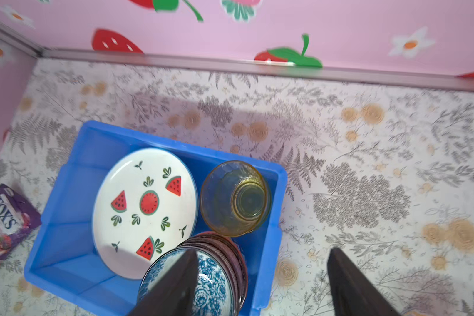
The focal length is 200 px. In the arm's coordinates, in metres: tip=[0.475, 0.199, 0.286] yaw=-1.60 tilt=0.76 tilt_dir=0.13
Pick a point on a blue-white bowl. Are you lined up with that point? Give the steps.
Blue-white bowl: at (216, 284)
Where the gripper would land if it went straight down: (280, 228)
Offset right in the image ≈ -0.076 m
Offset up in the image ≈ -0.057 m
Image right, in the arm's axes = (cos(yaw), sin(yaw)) = (cos(-1.60), sin(-1.60)) = (-0.029, -1.000)
Image up, in the arm's axes = (-sin(yaw), cos(yaw)) = (1.000, -0.029)
Move = offset right × image right + offset up × image up = -0.076 × (-0.029, -1.000) + (-0.057) × (1.000, -0.029) = (-0.055, 0.078) m
Goal = tip + move = (0.475, 0.199) + (-0.055, 0.078) = (0.420, 0.277) m
Length of the move = √((-0.055)² + 0.078²) = 0.095 m
Lined up (within 0.02 m)? 0.095 ≥ 0.02, so no
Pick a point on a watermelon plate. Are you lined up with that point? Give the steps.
Watermelon plate: at (142, 208)
Where the gripper would land if it went straight down: (280, 228)
Offset right in the image ≈ -0.250 m
Offset up in the image ≈ 0.026 m
Image right, in the arm's axes = (cos(yaw), sin(yaw)) = (cos(-1.60), sin(-1.60)) = (-0.029, -1.000)
Image up, in the arm's axes = (-sin(yaw), cos(yaw)) = (1.000, -0.029)
Move = offset right × image right + offset up × image up = -0.250 × (-0.029, -1.000) + 0.026 × (1.000, -0.029) = (0.033, 0.249) m
Goal = tip + move = (0.475, 0.199) + (0.033, 0.249) = (0.508, 0.448) m
Length of the move = √(0.033² + 0.249²) = 0.251 m
Lined up (within 0.02 m)? 0.251 ≥ 0.02, so no
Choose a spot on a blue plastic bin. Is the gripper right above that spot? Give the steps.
Blue plastic bin: at (60, 263)
Where the gripper would land if it went straight down: (280, 228)
Offset right in the image ≈ -0.376 m
Offset up in the image ≈ -0.057 m
Image right, in the arm's axes = (cos(yaw), sin(yaw)) = (cos(-1.60), sin(-1.60)) = (-0.029, -1.000)
Image up, in the arm's axes = (-sin(yaw), cos(yaw)) = (1.000, -0.029)
Move = offset right × image right + offset up × image up = -0.376 × (-0.029, -1.000) + (-0.057) × (1.000, -0.029) = (-0.046, 0.378) m
Goal = tip + move = (0.475, 0.199) + (-0.046, 0.378) = (0.429, 0.577) m
Length of the move = √((-0.046)² + 0.378²) = 0.381 m
Lined up (within 0.02 m)? 0.381 ≥ 0.02, so no
